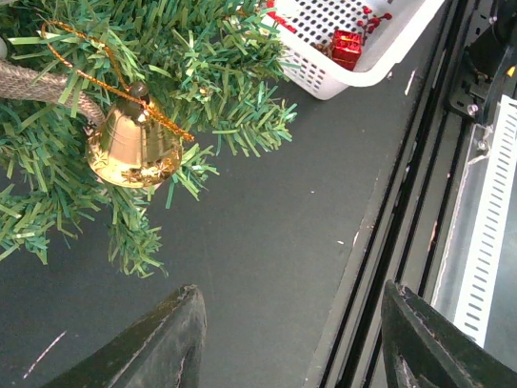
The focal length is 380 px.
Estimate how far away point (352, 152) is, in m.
0.448
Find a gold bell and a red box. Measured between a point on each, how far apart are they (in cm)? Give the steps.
Gold bell: at (132, 152), depth ≈ 13.9 cm
Red box: at (346, 45), depth ≈ 44.4 cm
Difference across the image ≈ 19.0 cm
Depth difference = 44.4 − 13.9 = 30.5 cm
Straight-line distance = √(difference across the image² + depth difference²) = √(19.0² + 30.5²) = 35.9 cm
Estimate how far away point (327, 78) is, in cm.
38.5
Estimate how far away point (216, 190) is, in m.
0.394
